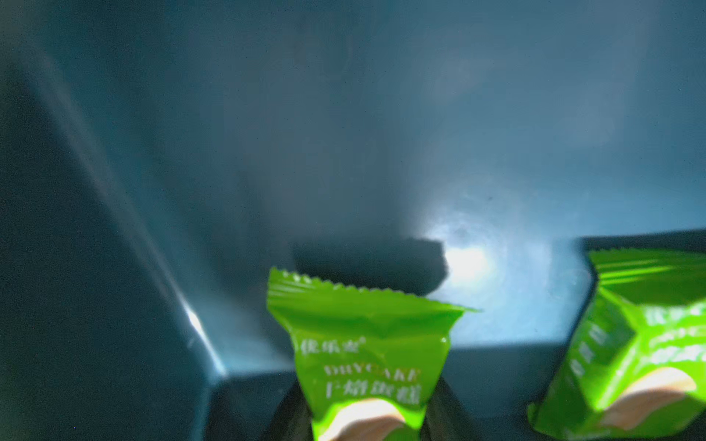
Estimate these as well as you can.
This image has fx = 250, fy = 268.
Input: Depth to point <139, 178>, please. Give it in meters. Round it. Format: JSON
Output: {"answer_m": 0.06}
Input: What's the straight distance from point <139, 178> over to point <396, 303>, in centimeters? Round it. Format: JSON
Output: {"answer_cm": 8}
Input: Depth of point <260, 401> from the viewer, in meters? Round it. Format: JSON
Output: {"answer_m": 0.11}
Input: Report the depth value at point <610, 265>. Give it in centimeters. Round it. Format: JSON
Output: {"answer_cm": 8}
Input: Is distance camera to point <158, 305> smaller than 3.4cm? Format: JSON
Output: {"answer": false}
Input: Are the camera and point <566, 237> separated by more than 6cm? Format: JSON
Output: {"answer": true}
